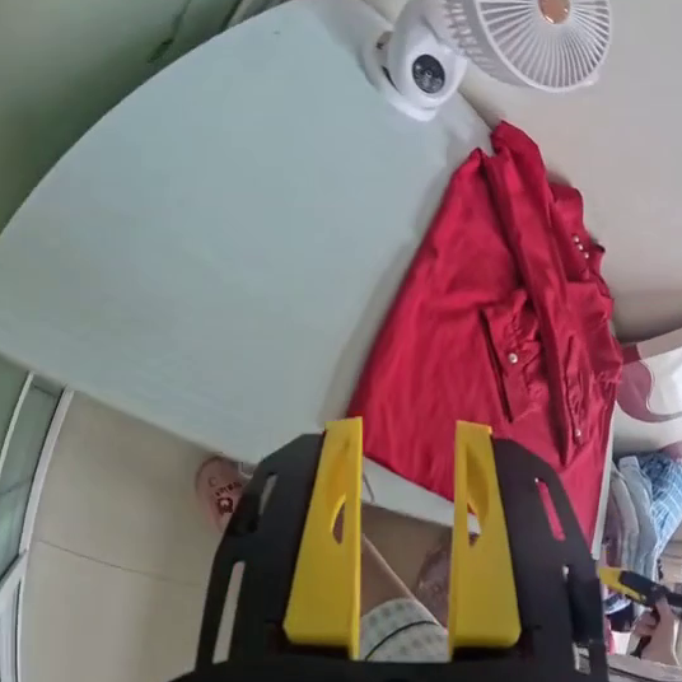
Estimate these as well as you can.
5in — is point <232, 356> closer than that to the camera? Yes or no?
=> No
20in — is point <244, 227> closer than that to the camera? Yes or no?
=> Yes
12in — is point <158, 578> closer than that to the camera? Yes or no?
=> No
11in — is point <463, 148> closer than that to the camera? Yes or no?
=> No
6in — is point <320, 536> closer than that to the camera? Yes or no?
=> Yes
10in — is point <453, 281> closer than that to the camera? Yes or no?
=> No
